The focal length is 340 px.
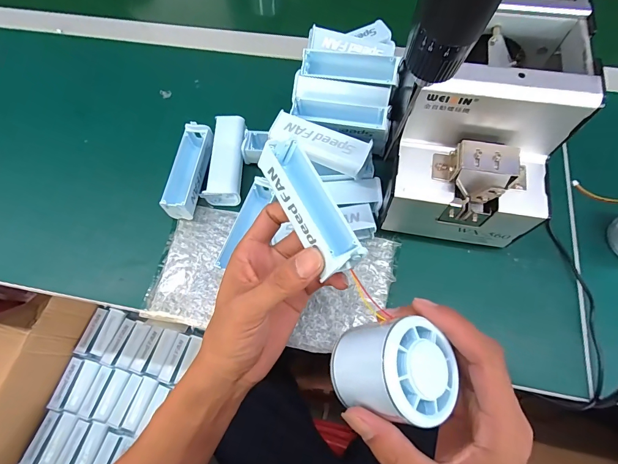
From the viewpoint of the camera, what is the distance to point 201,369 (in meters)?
0.257

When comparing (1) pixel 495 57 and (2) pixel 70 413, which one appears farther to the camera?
(2) pixel 70 413

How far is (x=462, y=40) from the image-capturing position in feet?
0.597

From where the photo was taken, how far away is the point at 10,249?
619mm

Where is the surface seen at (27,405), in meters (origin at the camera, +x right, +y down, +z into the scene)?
(-0.549, 0.339, 0.667)

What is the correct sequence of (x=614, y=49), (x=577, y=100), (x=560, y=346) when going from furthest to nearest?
(x=614, y=49) → (x=560, y=346) → (x=577, y=100)

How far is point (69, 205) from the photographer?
672 mm

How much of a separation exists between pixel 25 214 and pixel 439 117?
71.2 cm

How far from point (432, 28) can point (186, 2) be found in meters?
1.911

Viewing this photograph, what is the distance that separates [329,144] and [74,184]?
22.87 inches

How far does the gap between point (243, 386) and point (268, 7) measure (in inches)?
23.33

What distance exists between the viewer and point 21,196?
0.609 metres

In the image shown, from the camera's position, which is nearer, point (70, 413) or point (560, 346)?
point (560, 346)

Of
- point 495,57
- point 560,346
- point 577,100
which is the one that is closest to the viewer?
point 577,100

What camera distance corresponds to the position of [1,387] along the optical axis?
608 mm

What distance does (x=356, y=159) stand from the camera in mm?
322

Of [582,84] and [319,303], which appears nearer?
[582,84]

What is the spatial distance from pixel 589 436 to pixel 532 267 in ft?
1.845

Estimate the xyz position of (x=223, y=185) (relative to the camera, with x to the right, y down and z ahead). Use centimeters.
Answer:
(-9.0, -4.9, 36.1)

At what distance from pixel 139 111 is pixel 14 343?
0.497 m

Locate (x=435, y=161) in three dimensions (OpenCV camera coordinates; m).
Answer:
(0.107, -0.060, 0.290)

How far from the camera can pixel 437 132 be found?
11.65 inches

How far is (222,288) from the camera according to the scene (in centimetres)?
26.3
